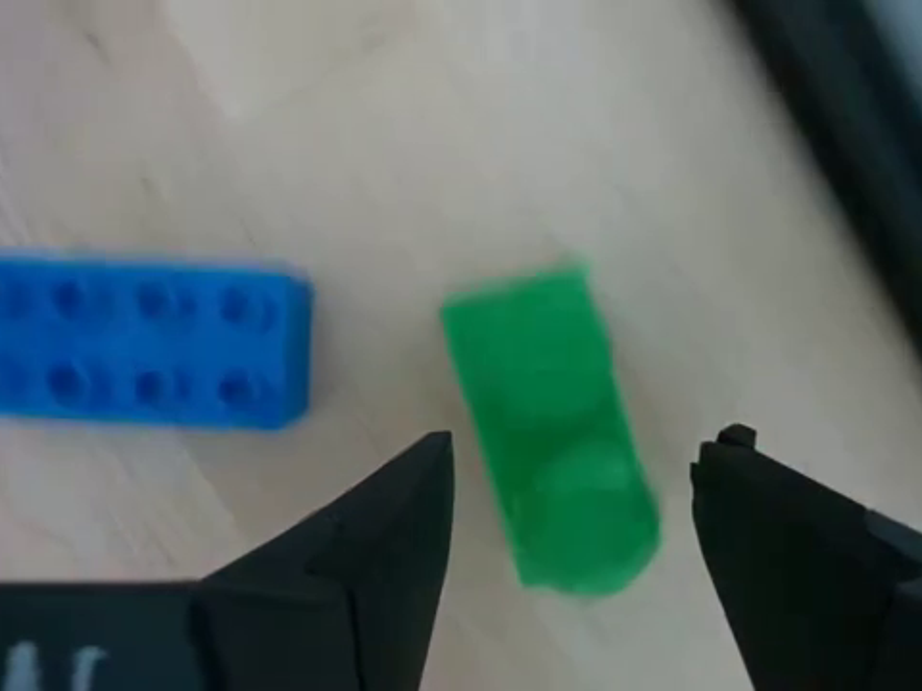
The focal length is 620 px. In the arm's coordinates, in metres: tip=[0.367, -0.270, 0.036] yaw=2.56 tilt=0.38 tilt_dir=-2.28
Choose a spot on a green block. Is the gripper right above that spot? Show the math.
Green block: pixel (552, 452)
Going straight down, the gripper lands at: (551, 436)
Gap right in the picture ≈ 0.000 m
Gap up in the picture ≈ -0.004 m
Picture right, in the arm's axes = (cos(yaw), sin(yaw)) = (cos(2.56), sin(2.56)) = (-0.836, 0.549)
Picture up, in the arm's axes = (-sin(yaw), cos(yaw)) = (-0.549, -0.836)
Move = gap right × picture right + gap up × picture up = 0.000 × (-0.836, 0.549) + (-0.004) × (-0.549, -0.836) = (0.002, 0.003) m
Goal = tip + move = (0.367, -0.270) + (0.002, 0.003) = (0.369, -0.267) m
Length of the move = √(0.002² + 0.003²) = 0.004 m
Lined up (within 0.02 m)? 0.004 < 0.02, so yes
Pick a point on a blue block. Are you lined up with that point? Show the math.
Blue block: pixel (133, 340)
Going straight down, the gripper lands at: (551, 436)
Gap right in the picture ≈ -0.082 m
Gap up in the picture ≈ 0.019 m
Picture right, in the arm's axes = (cos(yaw), sin(yaw)) = (cos(2.56), sin(2.56)) = (-0.836, 0.549)
Picture up, in the arm's axes = (-sin(yaw), cos(yaw)) = (-0.549, -0.836)
Move = gap right × picture right + gap up × picture up = -0.082 × (-0.836, 0.549) + 0.019 × (-0.549, -0.836) = (0.058, -0.061) m
Goal = tip + move = (0.367, -0.270) + (0.058, -0.061) = (0.425, -0.331) m
Length of the move = √(0.058² + (-0.061)²) = 0.084 m
Lined up (within 0.02 m)? 0.084 ≥ 0.02, so no
